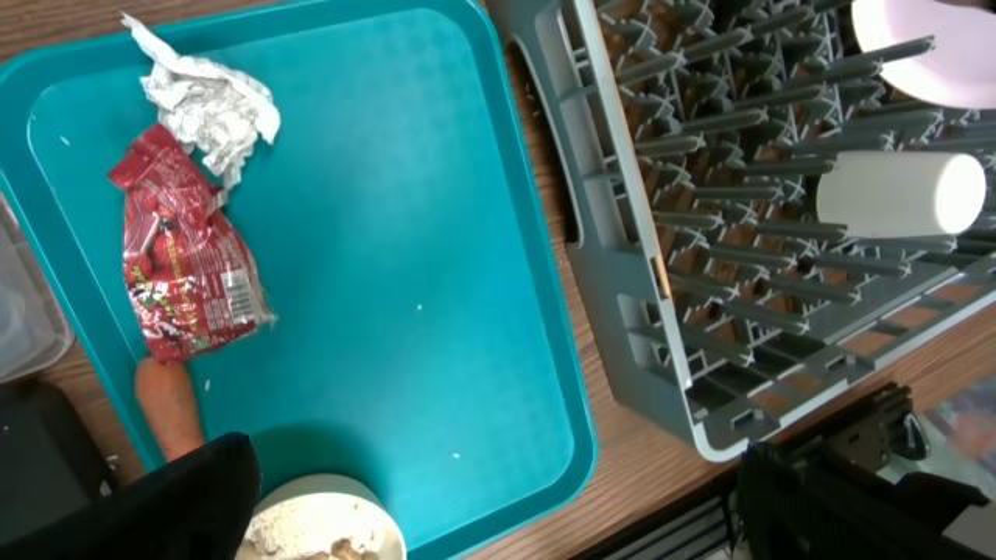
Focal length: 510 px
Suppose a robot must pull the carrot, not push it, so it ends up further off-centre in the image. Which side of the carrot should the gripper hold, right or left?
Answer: left
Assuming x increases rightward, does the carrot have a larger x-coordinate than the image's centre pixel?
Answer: no
